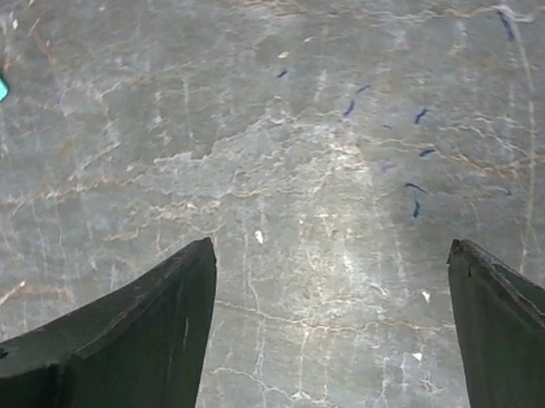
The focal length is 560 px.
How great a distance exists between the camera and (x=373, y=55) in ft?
0.678

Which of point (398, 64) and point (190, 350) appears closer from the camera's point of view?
point (190, 350)

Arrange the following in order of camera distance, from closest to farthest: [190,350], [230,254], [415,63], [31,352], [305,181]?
[31,352]
[190,350]
[415,63]
[305,181]
[230,254]

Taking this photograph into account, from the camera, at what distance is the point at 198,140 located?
24.6cm

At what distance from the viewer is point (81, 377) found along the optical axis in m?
0.075

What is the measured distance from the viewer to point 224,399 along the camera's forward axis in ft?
0.839

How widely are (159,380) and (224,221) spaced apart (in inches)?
5.59

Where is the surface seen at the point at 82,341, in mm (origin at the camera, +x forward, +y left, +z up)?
(86, 27, -20)

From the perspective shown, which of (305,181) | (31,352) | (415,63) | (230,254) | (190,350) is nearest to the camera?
(31,352)

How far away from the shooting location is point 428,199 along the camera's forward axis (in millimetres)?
203

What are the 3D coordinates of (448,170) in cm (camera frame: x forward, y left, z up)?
(19.9, -6.4, 1.2)

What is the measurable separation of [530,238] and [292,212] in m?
0.092

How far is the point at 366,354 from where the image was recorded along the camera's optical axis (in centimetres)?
22.2

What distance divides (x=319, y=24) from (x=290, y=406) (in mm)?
158

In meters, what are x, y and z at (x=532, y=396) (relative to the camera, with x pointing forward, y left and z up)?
(0.083, -0.040, -0.030)

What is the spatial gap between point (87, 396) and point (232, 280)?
0.556 ft

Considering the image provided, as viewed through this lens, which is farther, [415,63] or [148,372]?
[415,63]

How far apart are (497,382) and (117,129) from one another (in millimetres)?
210

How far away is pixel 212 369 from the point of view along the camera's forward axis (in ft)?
0.842

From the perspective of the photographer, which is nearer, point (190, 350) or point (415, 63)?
point (190, 350)

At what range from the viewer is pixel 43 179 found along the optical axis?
0.290 metres

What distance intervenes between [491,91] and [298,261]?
3.95 inches

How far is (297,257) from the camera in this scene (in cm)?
23.1
